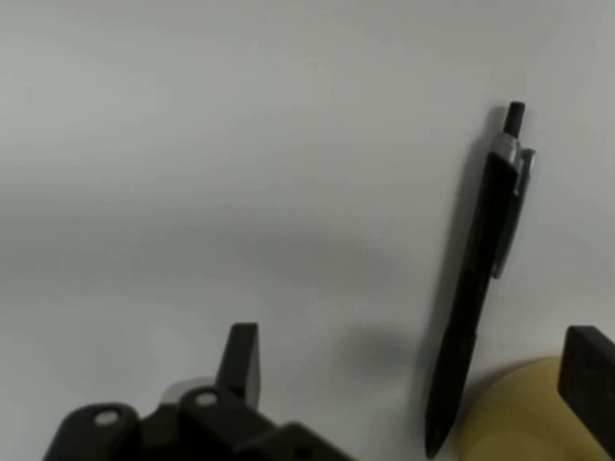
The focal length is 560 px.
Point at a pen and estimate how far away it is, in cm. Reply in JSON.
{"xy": [508, 166], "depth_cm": 19.2}
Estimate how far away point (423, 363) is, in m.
0.23
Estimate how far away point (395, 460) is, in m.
0.25
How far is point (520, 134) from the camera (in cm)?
19.2
